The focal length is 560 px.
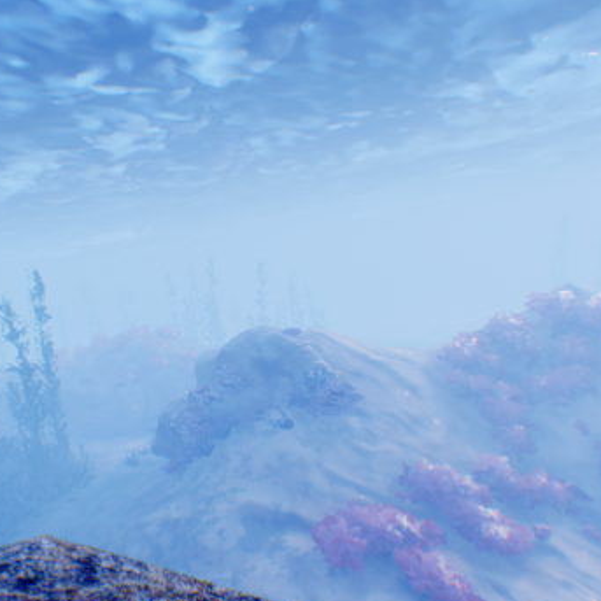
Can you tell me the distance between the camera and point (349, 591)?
10729mm

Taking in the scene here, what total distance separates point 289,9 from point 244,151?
14.3m

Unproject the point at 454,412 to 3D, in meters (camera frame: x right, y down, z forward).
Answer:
(4.21, 3.23, 17.17)

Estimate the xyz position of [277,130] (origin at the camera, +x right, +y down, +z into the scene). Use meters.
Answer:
(-1.20, -7.49, 25.05)

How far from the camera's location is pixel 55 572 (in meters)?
1.94

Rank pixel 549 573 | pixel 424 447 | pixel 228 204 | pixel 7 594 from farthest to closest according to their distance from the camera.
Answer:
pixel 228 204, pixel 424 447, pixel 549 573, pixel 7 594

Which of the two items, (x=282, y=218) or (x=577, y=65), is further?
(x=282, y=218)

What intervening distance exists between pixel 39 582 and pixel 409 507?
12.6m

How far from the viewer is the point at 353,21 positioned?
15.3m

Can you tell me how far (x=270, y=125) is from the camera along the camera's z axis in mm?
23968

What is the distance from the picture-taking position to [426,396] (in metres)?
17.2

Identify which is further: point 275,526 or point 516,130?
point 516,130

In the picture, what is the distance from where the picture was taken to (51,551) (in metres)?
2.03

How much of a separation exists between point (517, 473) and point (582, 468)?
1783 mm

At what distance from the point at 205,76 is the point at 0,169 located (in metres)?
12.1

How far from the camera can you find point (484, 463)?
48.5ft

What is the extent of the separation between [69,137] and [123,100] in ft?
13.7

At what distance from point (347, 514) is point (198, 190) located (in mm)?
28409

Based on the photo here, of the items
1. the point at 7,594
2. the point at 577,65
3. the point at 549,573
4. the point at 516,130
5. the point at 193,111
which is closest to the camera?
the point at 7,594

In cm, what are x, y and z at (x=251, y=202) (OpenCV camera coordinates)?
(-440, -812, 4660)

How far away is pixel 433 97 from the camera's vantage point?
24.2 meters

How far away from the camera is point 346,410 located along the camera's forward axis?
53.0 ft

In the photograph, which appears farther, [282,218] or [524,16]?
[282,218]
